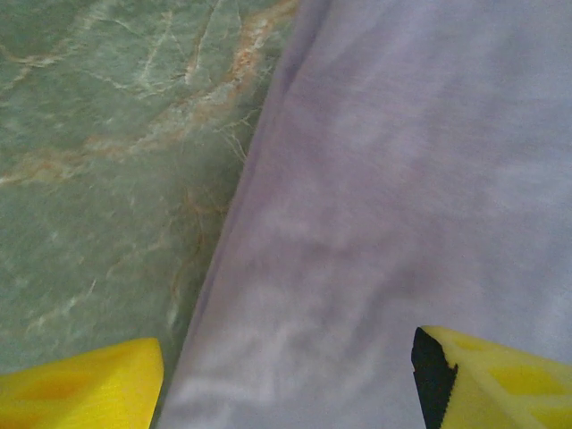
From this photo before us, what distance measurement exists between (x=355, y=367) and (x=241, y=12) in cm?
13.1

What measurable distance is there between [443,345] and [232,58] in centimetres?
9.4

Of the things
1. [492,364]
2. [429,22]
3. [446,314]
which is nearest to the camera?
[492,364]

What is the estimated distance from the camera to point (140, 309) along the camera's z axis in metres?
0.131

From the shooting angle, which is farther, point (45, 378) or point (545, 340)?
point (545, 340)

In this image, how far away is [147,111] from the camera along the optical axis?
10.8 centimetres

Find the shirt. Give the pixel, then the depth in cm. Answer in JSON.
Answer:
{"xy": [402, 197], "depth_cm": 11.7}

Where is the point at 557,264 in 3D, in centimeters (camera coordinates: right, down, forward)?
(9.9, 1.8, 12.4)

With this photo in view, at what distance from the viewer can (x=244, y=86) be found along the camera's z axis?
0.106 m

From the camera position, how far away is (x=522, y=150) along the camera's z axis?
0.366 feet

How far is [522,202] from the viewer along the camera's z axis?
0.384 ft

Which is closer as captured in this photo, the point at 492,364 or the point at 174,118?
the point at 492,364

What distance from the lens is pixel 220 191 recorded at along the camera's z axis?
0.117 m

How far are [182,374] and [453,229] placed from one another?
117mm

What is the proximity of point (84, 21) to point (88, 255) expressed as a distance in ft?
0.245

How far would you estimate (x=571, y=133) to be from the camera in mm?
110

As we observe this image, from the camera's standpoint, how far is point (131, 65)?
10.4 cm

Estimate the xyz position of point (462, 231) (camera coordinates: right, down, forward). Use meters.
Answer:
(0.062, 0.005, 0.120)
